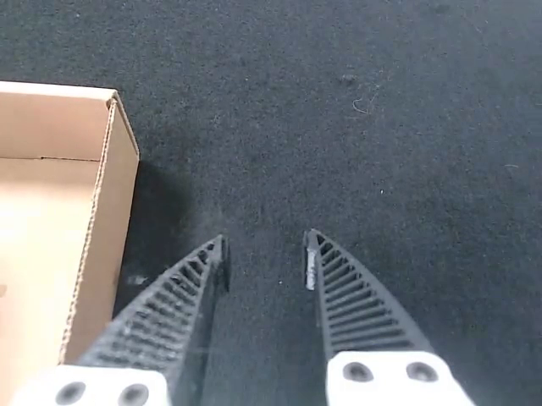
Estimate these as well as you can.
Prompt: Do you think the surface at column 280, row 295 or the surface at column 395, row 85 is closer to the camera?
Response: surface at column 280, row 295

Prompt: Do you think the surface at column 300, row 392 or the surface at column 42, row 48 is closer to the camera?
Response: surface at column 300, row 392

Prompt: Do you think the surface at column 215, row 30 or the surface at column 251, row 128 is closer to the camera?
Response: surface at column 251, row 128

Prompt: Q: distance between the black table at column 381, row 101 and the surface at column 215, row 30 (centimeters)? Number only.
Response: 12.2

